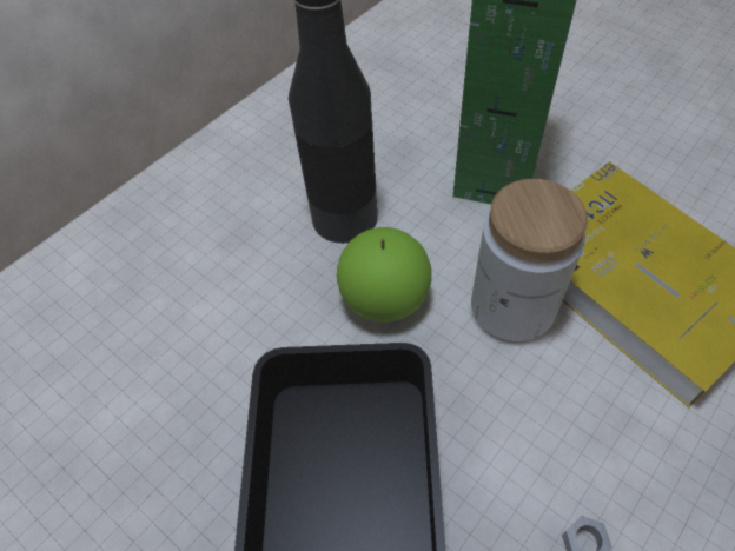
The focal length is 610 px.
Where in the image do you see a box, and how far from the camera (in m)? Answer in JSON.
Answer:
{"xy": [515, 52], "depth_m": 0.426}

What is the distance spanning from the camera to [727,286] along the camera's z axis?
0.46 m

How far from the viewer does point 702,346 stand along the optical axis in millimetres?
433

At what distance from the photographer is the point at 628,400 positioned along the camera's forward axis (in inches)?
17.49

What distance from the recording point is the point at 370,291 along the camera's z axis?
1.461 ft

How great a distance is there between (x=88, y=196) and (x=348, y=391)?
0.42 meters

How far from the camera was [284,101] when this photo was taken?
2.143 feet

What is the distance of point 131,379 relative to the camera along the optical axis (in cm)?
47.7

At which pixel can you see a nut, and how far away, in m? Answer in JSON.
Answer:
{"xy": [598, 536], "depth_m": 0.385}

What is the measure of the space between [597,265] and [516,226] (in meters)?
0.13

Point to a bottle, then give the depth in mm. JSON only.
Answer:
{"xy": [331, 107], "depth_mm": 422}

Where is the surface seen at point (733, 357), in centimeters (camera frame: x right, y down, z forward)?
(26.5, 5.9, 42.6)

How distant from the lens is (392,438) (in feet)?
1.43

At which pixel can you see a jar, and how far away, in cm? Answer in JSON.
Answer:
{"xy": [527, 258], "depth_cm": 38.8}

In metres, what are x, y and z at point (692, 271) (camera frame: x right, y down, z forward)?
(0.258, -0.003, 0.470)

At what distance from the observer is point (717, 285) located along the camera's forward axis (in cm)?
46.1
